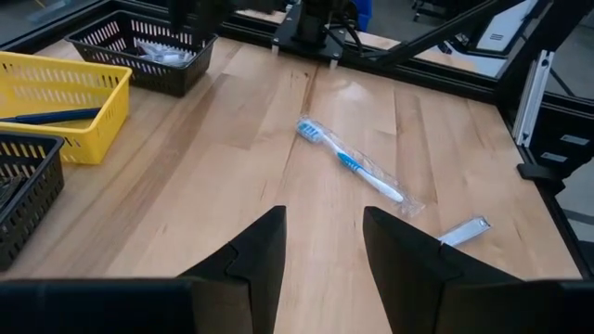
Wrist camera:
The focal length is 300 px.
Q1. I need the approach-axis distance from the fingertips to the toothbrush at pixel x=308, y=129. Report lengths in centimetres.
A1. 28.4 cm

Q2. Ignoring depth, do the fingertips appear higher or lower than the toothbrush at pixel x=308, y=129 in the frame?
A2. Lower

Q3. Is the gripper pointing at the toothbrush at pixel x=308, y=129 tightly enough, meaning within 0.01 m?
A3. No

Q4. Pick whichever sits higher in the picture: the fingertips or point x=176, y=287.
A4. The fingertips

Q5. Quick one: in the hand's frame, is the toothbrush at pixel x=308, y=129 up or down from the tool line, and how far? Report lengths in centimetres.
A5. Down by 2.7 cm

